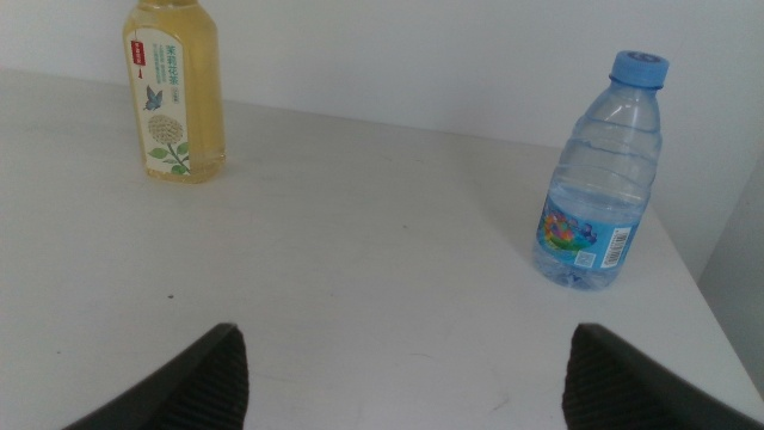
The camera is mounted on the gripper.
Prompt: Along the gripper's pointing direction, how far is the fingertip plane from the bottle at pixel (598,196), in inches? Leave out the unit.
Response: 9.6

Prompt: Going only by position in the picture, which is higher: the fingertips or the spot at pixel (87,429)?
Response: the fingertips

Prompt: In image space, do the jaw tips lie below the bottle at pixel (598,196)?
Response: yes

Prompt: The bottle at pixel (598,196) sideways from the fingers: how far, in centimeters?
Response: 13.7 to the right

